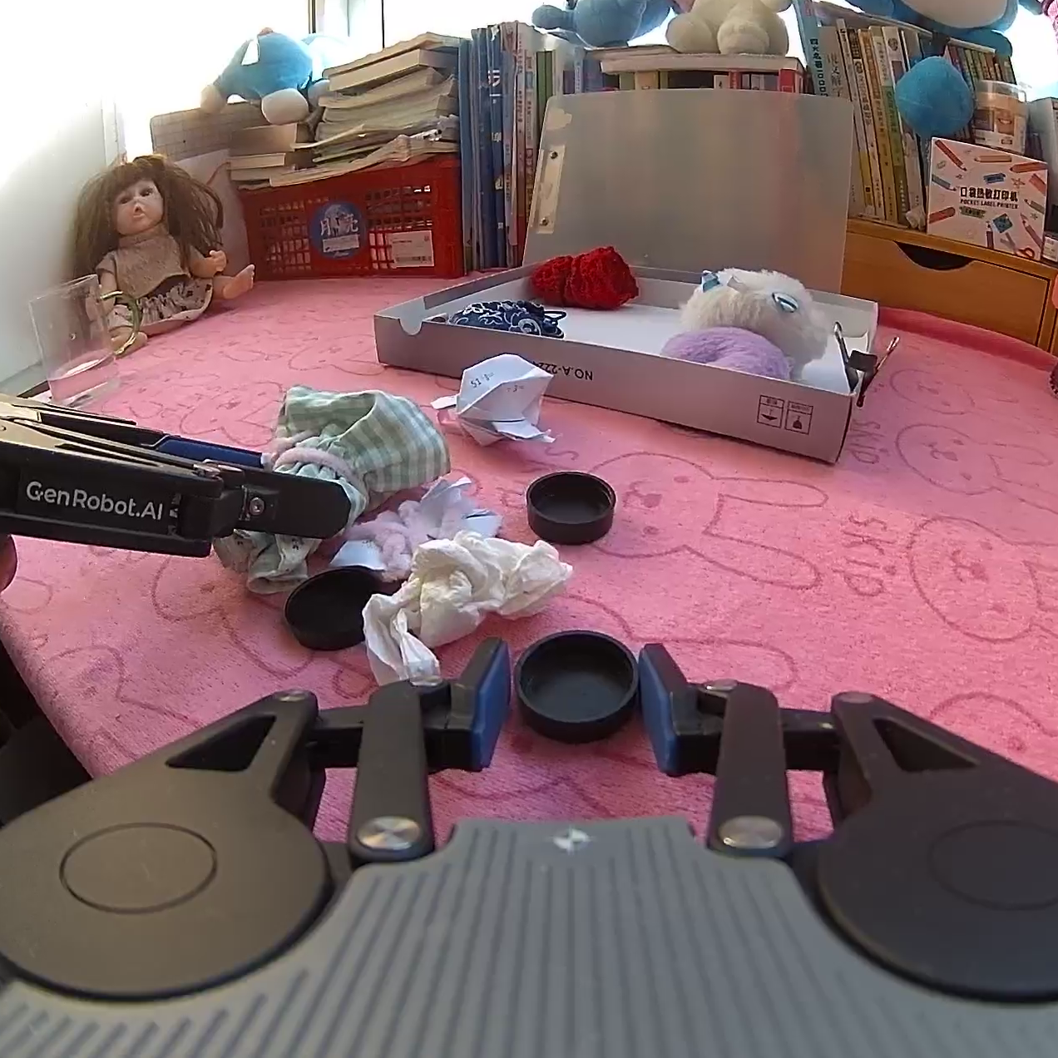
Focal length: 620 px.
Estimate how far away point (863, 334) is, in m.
0.43
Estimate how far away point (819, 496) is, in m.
0.25
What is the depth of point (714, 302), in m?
0.34
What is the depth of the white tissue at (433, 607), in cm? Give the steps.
True span ≈ 5.6 cm
Edge pixels: (367, 652), (526, 546)
Span in the image = √((526 - 367)² + (652 - 546)²) = 191 px
Distance = focal length × true span / span in the image = 620 × 5.6 / 191 = 18.2 cm
